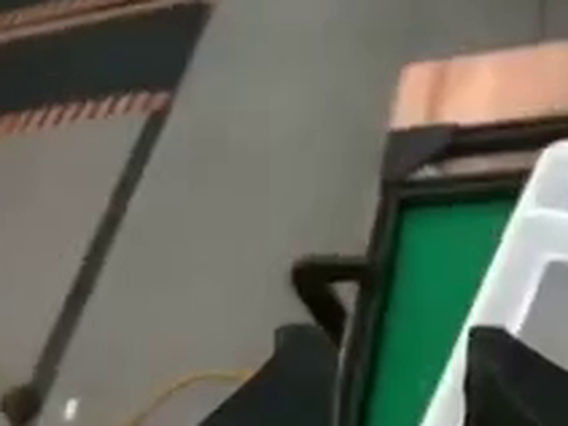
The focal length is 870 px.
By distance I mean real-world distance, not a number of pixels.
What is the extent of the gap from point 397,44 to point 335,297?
1.55 m

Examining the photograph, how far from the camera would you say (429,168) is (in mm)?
687

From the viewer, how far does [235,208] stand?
2.00 metres

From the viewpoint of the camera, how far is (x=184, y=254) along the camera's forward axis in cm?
198.4

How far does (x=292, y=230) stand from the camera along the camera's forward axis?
189.5 cm

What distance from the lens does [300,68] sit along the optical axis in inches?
87.39

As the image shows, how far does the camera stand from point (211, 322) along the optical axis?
1.82 metres

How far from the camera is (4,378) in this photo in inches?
77.64

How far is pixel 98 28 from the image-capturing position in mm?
2760

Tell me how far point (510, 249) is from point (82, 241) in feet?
5.61

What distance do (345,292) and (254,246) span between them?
4.121 feet

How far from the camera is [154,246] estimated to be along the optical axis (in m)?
2.04

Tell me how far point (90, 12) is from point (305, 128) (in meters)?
1.11

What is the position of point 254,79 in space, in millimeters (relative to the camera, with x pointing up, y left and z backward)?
(346, 74, -2276)

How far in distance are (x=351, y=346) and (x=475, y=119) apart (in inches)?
8.87

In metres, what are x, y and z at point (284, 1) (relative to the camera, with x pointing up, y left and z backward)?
(0.590, -0.003, -2.437)

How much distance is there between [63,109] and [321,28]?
0.80 m

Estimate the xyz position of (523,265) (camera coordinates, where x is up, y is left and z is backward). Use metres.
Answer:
(-0.035, -0.163, -0.583)
